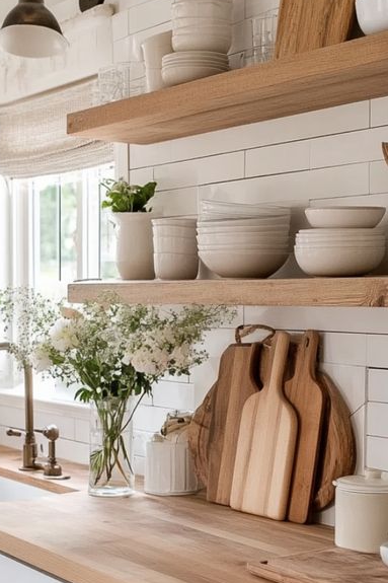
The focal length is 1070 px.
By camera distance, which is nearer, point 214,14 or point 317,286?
point 317,286

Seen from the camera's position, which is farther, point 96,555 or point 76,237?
point 76,237

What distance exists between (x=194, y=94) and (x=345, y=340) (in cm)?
65

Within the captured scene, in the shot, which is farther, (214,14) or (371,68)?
(214,14)

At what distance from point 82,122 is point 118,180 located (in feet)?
0.91

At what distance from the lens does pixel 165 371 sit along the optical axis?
2.70 m

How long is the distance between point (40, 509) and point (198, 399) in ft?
1.77

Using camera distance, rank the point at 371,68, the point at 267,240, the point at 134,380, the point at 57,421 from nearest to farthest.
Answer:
the point at 371,68, the point at 267,240, the point at 134,380, the point at 57,421

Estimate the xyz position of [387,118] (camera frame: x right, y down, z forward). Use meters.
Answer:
(0.40, -0.36, 2.30)

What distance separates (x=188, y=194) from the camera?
115 inches

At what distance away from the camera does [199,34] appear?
2606 millimetres

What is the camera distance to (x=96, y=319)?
2.83m

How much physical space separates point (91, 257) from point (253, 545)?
165 cm

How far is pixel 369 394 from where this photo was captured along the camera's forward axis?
7.69 feet

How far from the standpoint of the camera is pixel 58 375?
293 centimetres

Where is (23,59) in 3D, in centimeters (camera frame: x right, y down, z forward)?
(-58, -79, 372)

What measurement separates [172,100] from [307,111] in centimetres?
31

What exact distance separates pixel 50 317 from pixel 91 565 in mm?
1110

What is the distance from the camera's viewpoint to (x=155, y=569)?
200 cm

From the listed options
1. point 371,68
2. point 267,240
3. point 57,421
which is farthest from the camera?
point 57,421

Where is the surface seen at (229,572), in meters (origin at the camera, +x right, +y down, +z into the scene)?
(0.07, 0.53, 1.98)

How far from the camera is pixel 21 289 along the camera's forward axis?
12.3 feet

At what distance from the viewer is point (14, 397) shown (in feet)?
12.7
